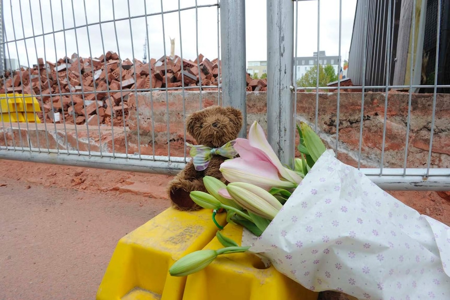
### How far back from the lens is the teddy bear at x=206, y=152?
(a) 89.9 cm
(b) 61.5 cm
a

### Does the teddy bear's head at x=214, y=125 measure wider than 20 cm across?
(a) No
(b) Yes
a

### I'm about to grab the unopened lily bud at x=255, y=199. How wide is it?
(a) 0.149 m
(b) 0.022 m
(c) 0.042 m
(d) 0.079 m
c

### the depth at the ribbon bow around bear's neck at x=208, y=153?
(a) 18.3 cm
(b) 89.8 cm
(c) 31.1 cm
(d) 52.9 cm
b

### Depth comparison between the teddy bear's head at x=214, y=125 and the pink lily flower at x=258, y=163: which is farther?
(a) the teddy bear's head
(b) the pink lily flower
a

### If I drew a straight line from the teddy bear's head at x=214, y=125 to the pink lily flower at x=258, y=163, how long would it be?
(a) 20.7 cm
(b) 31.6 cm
a

